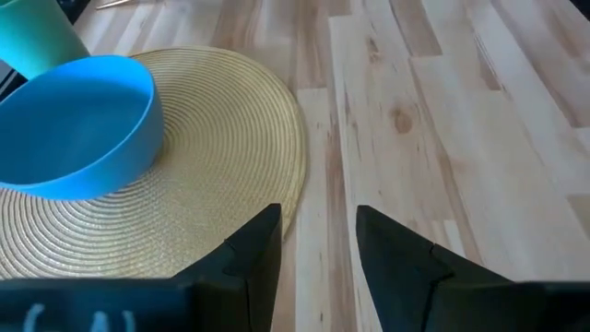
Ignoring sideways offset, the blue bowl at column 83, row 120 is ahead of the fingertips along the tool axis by 21.3 centimeters.
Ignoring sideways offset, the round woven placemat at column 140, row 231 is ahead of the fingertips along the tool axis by 13.0 centimeters.
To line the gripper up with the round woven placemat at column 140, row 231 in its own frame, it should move 14.8 centimeters left and 8.6 centimeters down.
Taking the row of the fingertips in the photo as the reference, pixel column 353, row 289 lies below it.
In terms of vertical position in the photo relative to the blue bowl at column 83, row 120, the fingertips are further down.
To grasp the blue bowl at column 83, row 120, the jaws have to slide left.
